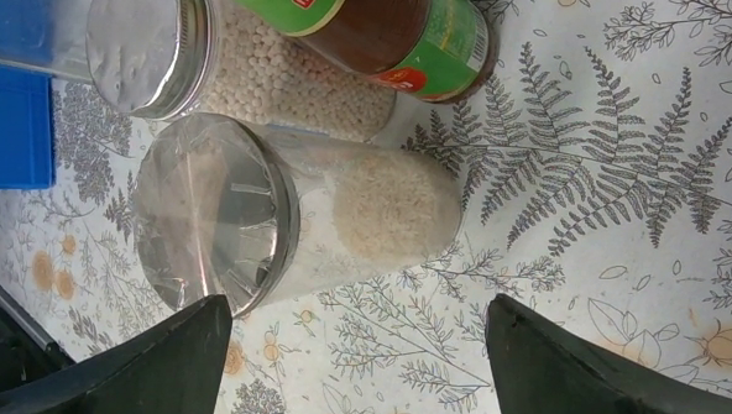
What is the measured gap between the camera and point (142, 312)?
43.3 centimetres

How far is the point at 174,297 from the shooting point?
0.592ft

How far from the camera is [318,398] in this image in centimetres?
34.1

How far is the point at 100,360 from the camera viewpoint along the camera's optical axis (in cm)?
9.4

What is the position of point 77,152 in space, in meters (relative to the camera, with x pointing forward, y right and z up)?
(0.475, -0.258, 0.048)

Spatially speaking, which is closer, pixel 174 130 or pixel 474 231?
pixel 174 130

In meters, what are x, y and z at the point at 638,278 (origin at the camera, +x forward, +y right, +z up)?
(0.245, 0.125, -0.033)

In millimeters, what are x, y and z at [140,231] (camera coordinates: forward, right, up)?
(189, -81, -9)

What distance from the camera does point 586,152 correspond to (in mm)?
257

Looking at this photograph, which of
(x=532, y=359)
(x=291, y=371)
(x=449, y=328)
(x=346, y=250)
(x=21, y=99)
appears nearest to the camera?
(x=532, y=359)

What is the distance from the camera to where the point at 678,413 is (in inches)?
2.57

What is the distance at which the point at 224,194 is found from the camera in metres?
0.168

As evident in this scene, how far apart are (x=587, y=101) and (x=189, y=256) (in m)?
0.193

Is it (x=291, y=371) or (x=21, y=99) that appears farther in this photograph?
(x=21, y=99)

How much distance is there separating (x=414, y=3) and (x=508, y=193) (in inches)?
4.54

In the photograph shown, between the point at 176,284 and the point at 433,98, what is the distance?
6.12 inches

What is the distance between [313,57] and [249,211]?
0.105 meters

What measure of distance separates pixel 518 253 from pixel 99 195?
362mm

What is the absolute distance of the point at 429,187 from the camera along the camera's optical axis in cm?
26.6

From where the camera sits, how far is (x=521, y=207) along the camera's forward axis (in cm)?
27.2

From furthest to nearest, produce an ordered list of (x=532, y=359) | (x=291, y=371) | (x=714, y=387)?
(x=291, y=371) → (x=714, y=387) → (x=532, y=359)

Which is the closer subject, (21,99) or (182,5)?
(182,5)

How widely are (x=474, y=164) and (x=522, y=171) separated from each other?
0.084ft
